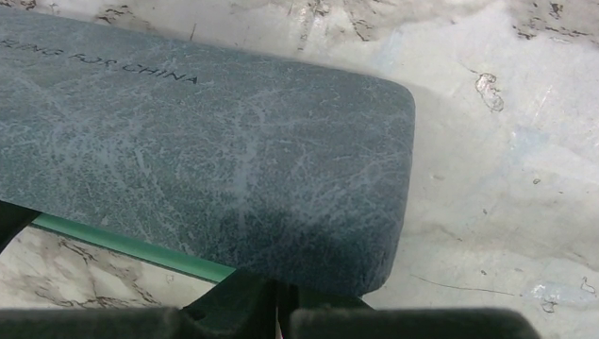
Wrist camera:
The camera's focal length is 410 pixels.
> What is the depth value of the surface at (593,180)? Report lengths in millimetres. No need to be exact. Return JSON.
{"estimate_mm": 123}
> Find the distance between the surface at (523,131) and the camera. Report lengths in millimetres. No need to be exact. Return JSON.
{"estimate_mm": 125}
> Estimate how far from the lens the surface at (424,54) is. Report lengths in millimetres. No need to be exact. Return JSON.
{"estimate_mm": 126}
